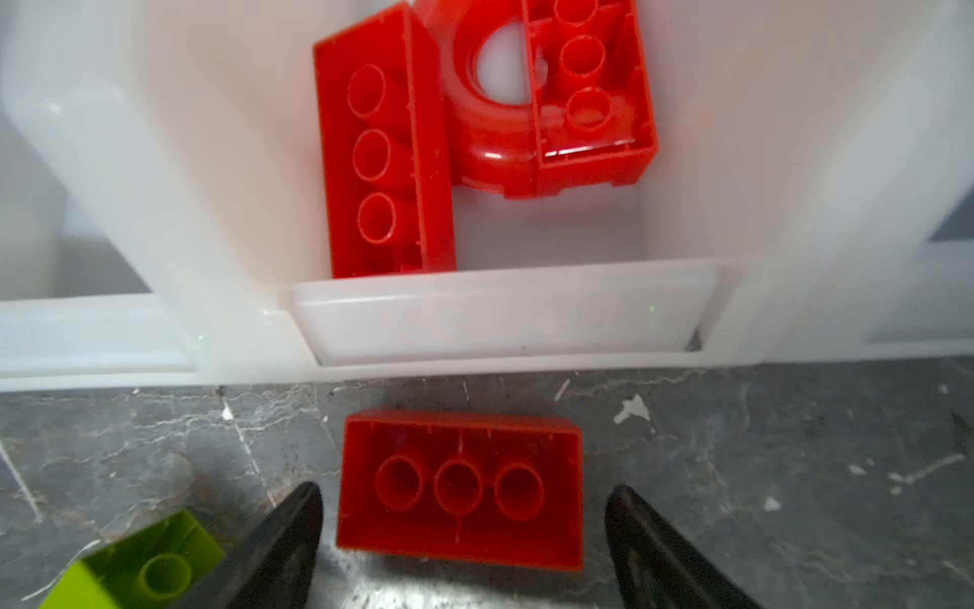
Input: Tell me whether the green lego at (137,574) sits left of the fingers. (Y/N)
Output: Y
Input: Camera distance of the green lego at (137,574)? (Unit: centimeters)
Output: 9.5
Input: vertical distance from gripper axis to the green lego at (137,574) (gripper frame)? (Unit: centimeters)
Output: down by 1.9
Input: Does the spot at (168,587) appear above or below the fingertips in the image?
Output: below
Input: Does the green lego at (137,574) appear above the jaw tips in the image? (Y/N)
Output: N
